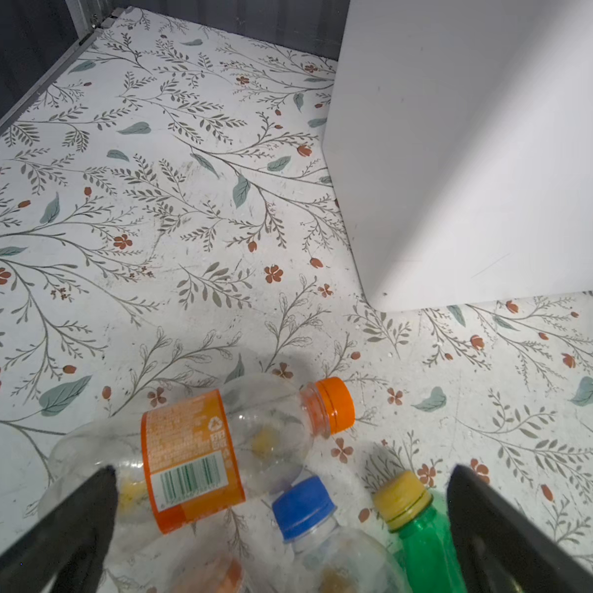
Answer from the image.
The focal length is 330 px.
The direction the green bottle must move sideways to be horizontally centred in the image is left.
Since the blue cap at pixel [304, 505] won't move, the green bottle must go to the left in the image to meet it.
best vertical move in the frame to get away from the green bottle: up
